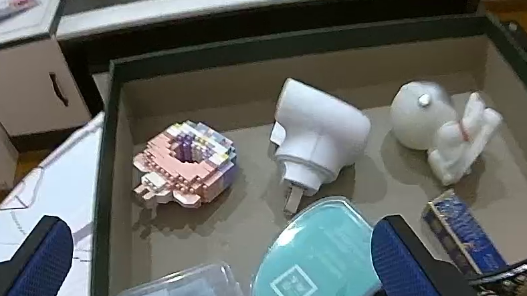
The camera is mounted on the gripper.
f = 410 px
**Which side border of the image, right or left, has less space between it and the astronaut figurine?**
right

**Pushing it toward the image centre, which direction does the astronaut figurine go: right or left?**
left

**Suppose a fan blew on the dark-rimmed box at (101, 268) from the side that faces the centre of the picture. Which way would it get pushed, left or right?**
left

